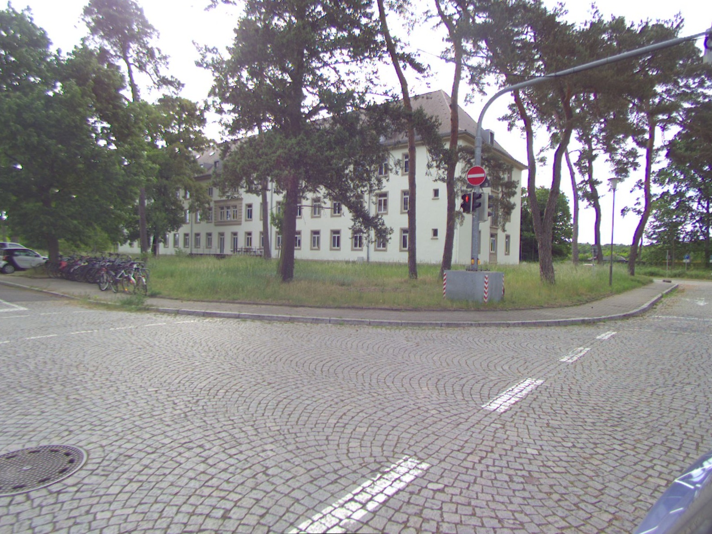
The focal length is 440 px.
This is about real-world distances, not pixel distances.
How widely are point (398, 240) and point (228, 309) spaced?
107 ft

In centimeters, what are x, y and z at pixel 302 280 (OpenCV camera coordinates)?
(-226, 55, 1836)

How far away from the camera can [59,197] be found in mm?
21351

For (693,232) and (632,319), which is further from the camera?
(693,232)

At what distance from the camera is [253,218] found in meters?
55.7

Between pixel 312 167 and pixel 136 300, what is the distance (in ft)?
19.9

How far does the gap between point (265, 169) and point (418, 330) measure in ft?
17.9

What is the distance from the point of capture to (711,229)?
7939 cm

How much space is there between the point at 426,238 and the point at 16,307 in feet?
111

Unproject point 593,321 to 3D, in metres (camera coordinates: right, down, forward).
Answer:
(6.34, 1.41, 12.19)

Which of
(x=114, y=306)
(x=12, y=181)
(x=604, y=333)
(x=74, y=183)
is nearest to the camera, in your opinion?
(x=604, y=333)

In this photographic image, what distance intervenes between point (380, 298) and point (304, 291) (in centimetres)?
293

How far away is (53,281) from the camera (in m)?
19.0

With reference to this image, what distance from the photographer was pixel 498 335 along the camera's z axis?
8971 millimetres

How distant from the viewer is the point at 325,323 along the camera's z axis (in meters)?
10.2

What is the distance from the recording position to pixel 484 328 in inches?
393

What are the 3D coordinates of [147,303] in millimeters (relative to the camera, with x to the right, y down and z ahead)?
(-5657, 948, 11709)

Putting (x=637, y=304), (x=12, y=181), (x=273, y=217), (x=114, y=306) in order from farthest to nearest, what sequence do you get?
1. (x=273, y=217)
2. (x=12, y=181)
3. (x=637, y=304)
4. (x=114, y=306)

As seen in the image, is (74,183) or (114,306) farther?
(74,183)

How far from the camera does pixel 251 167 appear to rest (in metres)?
11.4

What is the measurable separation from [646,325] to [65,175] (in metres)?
26.9

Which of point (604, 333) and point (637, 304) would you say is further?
point (637, 304)

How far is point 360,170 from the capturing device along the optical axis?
55.8 ft
